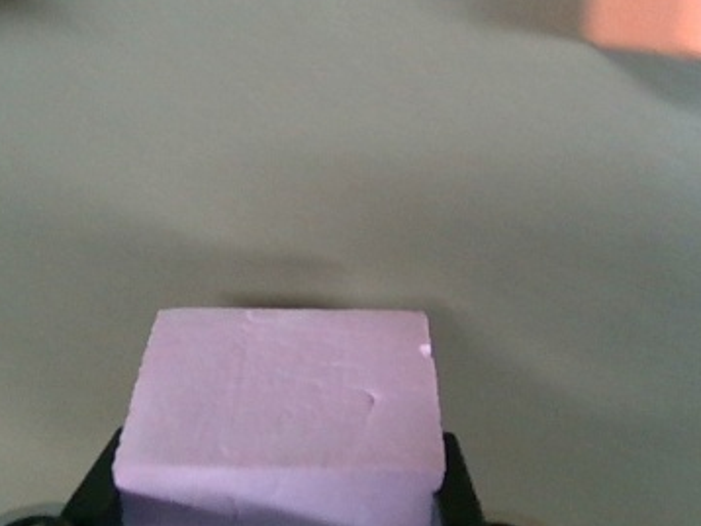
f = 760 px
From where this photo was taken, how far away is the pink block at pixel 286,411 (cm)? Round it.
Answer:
Roughly 14 centimeters
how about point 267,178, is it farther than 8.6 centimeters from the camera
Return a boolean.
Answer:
True
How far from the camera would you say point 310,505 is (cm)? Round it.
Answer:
Roughly 13 centimeters
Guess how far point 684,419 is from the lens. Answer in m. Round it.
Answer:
Roughly 0.23 meters
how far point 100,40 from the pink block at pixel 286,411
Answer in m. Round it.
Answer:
Roughly 0.12 meters
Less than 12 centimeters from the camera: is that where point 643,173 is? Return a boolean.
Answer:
False
